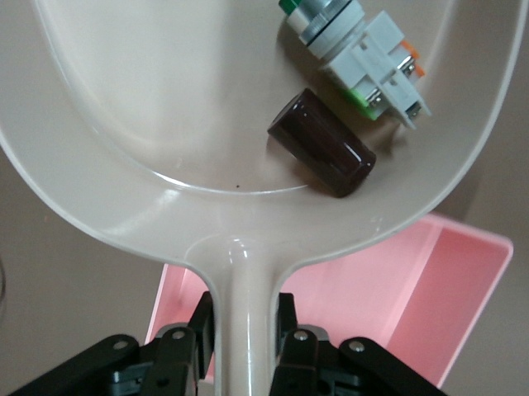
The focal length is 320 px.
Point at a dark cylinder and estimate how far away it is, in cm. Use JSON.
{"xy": [321, 153], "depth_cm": 17.0}
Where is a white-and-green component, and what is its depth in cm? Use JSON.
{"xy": [359, 51], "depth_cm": 15.6}
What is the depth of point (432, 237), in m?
0.403
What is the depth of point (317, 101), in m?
0.169
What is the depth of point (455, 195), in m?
0.395
